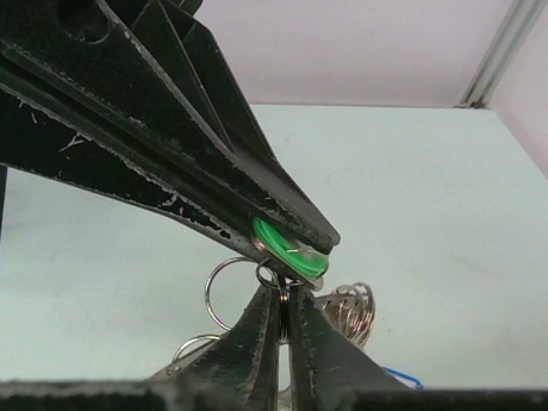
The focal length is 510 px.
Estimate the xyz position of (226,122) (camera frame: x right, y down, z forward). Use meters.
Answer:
(-0.014, -0.024, 0.152)

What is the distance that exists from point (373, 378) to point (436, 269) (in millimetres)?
523

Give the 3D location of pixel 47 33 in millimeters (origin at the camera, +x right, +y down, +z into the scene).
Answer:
(-40, -31, 94)

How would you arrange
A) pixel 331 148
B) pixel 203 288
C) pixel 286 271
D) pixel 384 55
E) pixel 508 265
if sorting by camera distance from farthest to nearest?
pixel 384 55, pixel 331 148, pixel 508 265, pixel 203 288, pixel 286 271

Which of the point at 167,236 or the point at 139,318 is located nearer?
the point at 139,318

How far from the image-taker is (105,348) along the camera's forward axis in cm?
43.5

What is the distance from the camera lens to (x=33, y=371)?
41.2 cm

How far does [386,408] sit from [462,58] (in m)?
0.885

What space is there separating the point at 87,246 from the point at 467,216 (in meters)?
0.450

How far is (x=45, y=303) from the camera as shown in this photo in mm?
455

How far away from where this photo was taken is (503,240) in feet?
2.051

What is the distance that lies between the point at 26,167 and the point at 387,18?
72.1cm

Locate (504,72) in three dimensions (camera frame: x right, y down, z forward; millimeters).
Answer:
(371, -214, 824)

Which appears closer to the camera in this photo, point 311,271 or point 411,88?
point 311,271

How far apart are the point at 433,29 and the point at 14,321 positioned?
2.223 feet

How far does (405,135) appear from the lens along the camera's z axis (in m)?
0.739

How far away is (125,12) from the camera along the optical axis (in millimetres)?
131

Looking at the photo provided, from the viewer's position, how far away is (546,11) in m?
0.744

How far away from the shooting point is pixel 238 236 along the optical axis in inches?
5.02

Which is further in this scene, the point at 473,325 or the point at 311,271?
the point at 473,325

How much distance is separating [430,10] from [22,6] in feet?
2.487

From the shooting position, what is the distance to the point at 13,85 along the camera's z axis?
0.098 metres

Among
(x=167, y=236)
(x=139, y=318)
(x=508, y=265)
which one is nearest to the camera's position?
(x=139, y=318)
